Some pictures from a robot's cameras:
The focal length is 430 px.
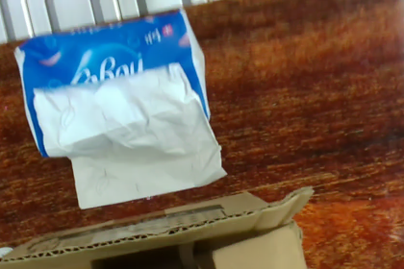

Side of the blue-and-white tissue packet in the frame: left.
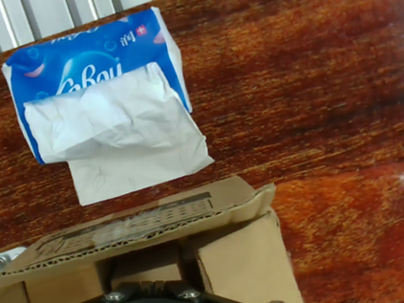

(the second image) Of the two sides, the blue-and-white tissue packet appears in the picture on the left.
